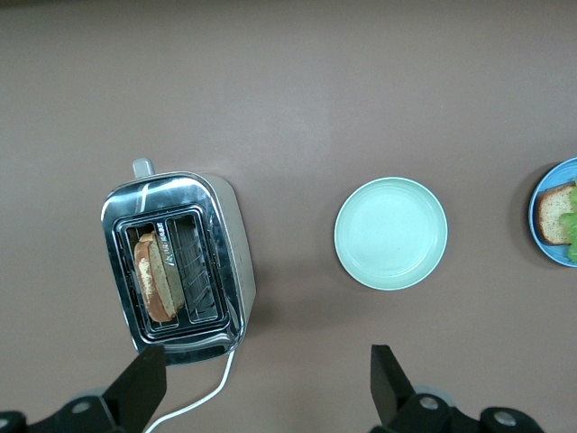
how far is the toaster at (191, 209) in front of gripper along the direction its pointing around 0.274 metres
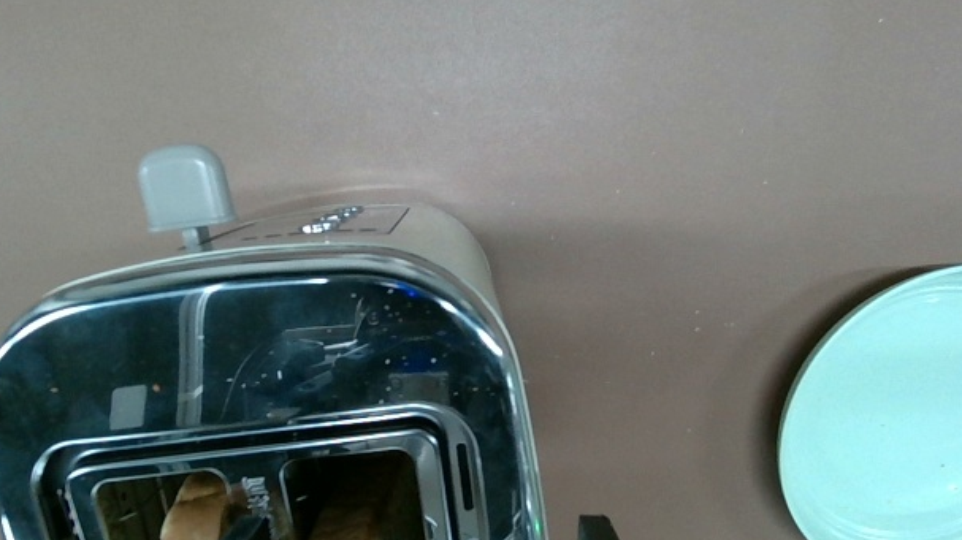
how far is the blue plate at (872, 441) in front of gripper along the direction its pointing around 0.196 metres
